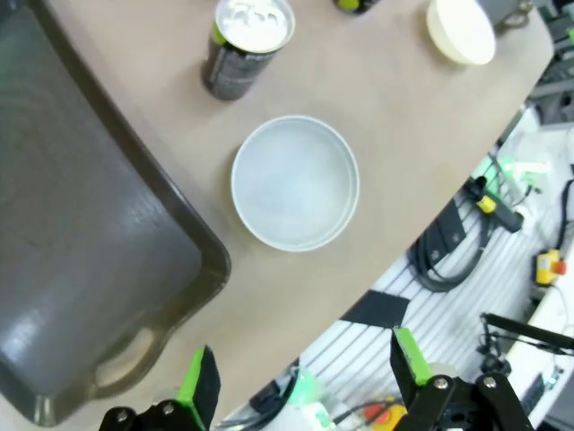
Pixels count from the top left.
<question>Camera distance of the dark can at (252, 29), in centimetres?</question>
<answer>18.0 cm</answer>
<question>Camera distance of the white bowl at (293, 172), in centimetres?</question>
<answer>31.0 cm</answer>
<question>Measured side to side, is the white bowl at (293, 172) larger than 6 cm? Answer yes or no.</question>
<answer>yes</answer>
